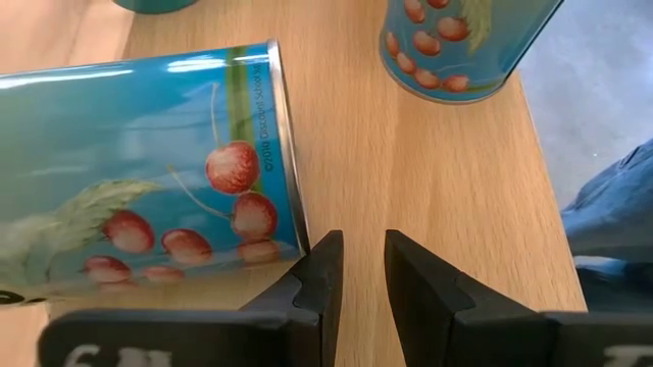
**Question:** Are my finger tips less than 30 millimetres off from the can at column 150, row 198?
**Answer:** no

